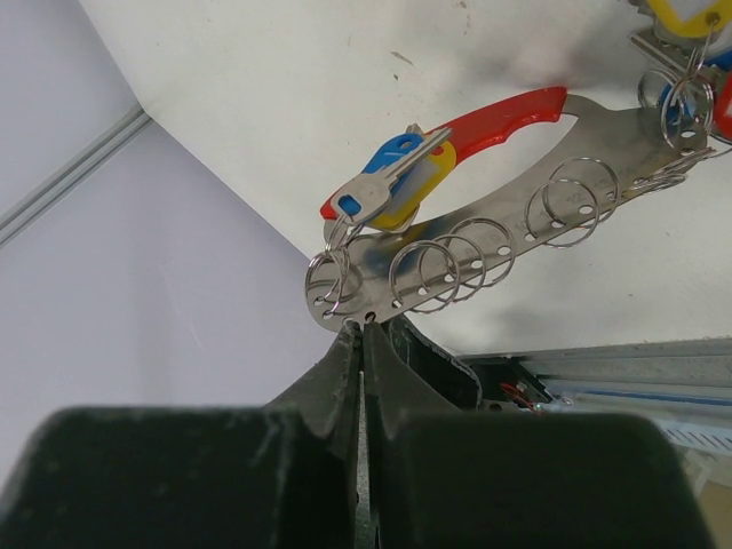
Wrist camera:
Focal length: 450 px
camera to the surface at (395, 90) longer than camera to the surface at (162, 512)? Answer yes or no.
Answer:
yes
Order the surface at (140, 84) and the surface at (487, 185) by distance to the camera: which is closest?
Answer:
the surface at (487, 185)
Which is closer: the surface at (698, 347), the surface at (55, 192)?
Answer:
the surface at (698, 347)
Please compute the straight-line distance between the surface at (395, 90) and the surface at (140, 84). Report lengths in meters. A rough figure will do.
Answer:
around 0.61 m
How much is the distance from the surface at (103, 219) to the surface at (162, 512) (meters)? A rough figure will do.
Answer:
around 0.97 m
